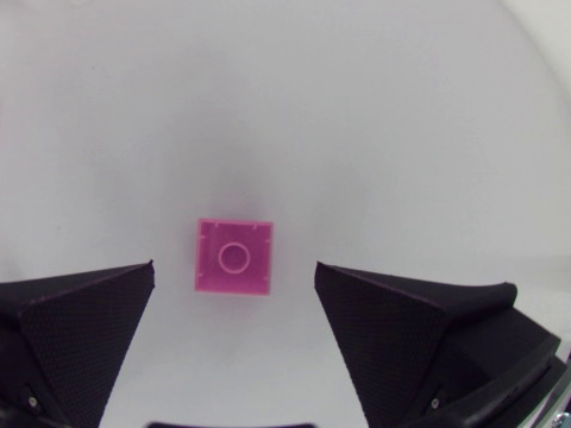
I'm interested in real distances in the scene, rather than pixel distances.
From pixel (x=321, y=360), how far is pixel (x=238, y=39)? 19.6 centimetres
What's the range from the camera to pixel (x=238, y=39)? 14.1 centimetres
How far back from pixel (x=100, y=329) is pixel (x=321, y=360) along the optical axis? 7.8 centimetres
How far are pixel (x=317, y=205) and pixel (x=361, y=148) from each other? 4.3 centimetres
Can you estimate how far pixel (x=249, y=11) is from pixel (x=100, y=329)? 19.4 centimetres
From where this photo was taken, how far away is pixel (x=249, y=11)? 14.4 centimetres
